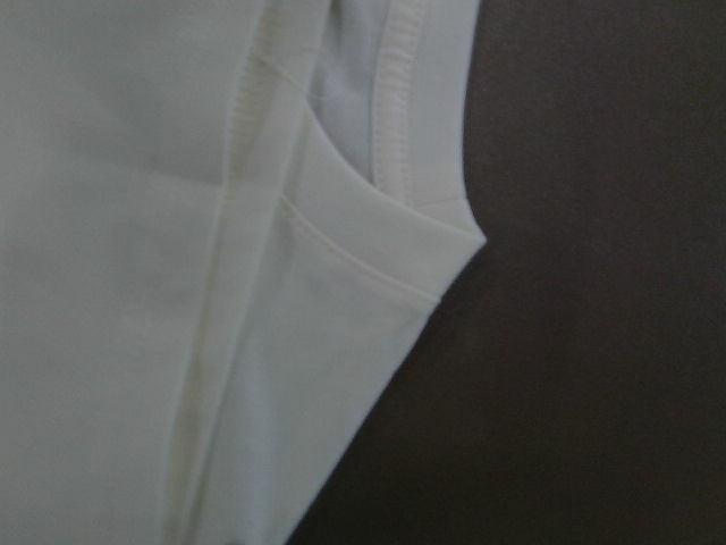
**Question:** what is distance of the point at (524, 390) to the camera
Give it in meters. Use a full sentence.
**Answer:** The point at (524, 390) has a depth from the camera of 0.167 metres.

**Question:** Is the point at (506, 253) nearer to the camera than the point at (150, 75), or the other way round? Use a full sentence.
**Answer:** Of the point at (506, 253) and the point at (150, 75), the one nearer the lens is the point at (150, 75).

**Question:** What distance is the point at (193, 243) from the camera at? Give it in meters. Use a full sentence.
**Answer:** The point at (193, 243) appears at a camera distance of 0.146 metres.

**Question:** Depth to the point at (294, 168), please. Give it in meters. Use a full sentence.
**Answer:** Measured from the camera, the point at (294, 168) is 0.151 metres away.

